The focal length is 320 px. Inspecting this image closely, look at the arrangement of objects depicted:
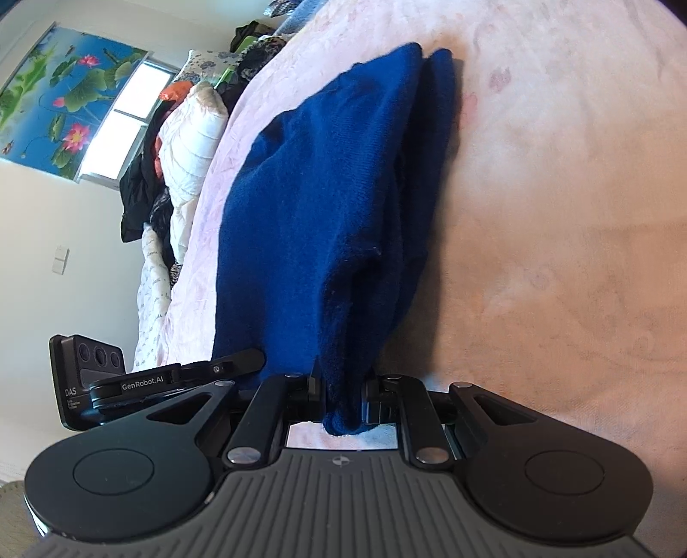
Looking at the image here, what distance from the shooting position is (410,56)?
16.4 centimetres

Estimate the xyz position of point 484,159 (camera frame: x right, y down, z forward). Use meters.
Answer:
(0.069, -0.060, 0.132)

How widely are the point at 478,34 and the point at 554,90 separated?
0.083 meters

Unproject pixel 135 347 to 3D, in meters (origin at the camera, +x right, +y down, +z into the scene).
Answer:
(-1.329, 0.395, 1.741)

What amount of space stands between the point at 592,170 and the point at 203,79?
2.292 metres

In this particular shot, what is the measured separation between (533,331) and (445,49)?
0.604 ft

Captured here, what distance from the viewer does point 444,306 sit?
13.6cm

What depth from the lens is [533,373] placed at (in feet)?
0.319

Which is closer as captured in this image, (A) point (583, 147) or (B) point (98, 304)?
(A) point (583, 147)

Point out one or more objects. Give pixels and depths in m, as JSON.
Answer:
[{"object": "sheet", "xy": [558, 258], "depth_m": 0.098}]

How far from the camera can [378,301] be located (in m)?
0.130

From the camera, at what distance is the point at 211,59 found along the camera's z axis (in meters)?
1.654

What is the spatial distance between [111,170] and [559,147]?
7.755ft

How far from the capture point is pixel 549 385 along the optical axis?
3.59 inches

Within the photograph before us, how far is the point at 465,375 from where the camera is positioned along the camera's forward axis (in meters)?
0.119

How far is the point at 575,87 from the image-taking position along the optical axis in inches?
3.70

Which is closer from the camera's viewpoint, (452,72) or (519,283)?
(519,283)

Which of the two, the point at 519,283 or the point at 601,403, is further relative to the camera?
the point at 519,283
